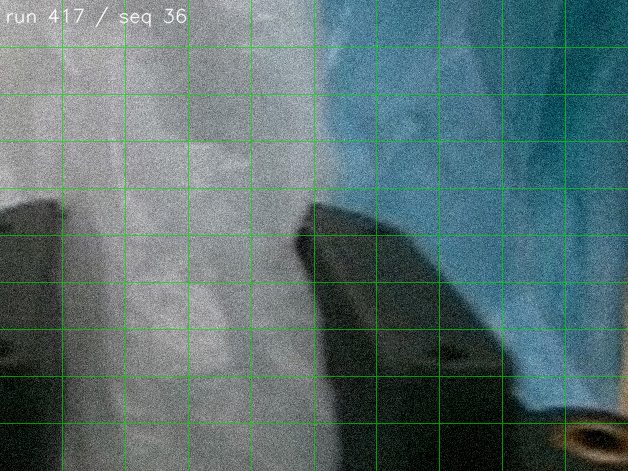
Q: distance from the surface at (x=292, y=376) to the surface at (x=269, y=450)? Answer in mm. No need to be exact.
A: 7
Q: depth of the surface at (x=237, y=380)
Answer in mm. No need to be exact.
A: 97
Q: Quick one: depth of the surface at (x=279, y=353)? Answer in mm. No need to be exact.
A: 98
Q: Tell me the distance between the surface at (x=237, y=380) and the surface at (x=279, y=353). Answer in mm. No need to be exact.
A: 5
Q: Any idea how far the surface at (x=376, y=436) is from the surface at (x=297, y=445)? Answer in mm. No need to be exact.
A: 13
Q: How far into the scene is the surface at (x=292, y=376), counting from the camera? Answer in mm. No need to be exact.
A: 97
